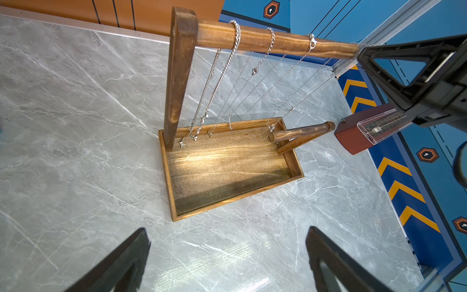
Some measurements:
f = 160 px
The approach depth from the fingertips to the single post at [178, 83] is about 0.104 metres.
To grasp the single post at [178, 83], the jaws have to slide left.
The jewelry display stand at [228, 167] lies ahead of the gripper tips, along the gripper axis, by 0.235 metres.
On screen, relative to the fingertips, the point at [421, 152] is higher.
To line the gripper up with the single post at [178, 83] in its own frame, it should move 0.048 metres left and 0.065 metres up.
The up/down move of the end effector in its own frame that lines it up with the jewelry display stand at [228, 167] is 0.117 metres down.
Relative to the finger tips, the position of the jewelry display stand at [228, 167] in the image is higher.
